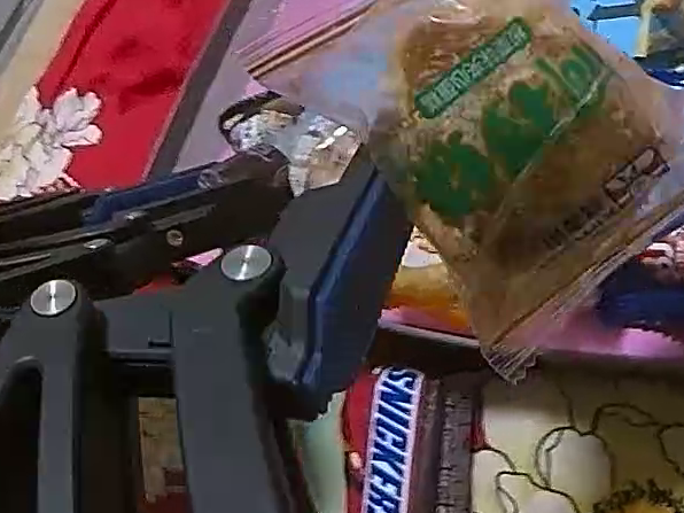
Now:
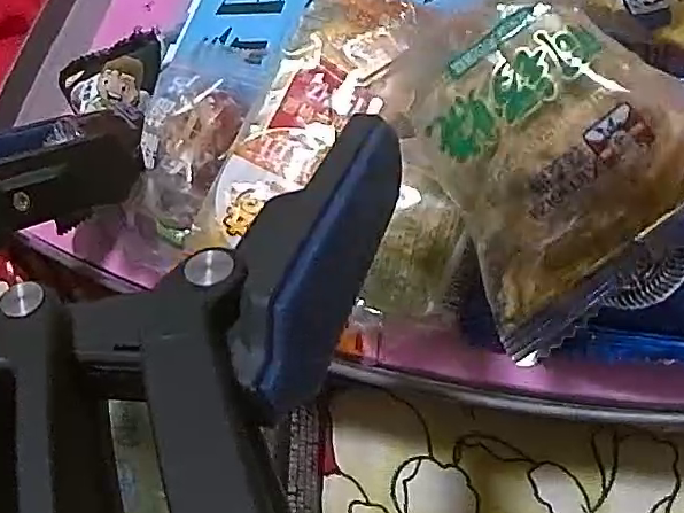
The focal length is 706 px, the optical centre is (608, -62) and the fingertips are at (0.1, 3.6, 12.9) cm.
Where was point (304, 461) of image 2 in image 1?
[456, 440]
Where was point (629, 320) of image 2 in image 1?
out of view
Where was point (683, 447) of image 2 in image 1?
out of view
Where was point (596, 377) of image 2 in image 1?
out of view
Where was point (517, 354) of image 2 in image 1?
[641, 327]
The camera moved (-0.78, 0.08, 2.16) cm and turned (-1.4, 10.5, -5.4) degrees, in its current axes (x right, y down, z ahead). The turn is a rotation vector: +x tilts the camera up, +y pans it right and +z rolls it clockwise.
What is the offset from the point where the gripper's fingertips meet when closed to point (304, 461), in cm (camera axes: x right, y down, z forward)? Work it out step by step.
Same point in image 1: (456, 440)
Lens distortion: too large to triangulate
Depth ≈ 12.5 cm
Right of the camera ≈ -7.4 cm
Down from the camera ≈ 12.8 cm
Offset = (right, down, depth) − fingertips = (-7.4, 12.8, 12.5) − (0.1, 3.6, 12.9) = (-7.5, 9.2, -0.4) cm
Between the fingers? no
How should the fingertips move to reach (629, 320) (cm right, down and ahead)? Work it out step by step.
Same point in image 1: out of view, so can't triangulate
Depth ≈ 12.1 cm
Right of the camera ≈ 0.4 cm
Down from the camera ≈ 7.3 cm
Offset = (right, down, depth) − fingertips = (0.4, 7.3, 12.1) − (0.1, 3.6, 12.9) = (0.3, 3.7, -0.8) cm
Between the fingers? no
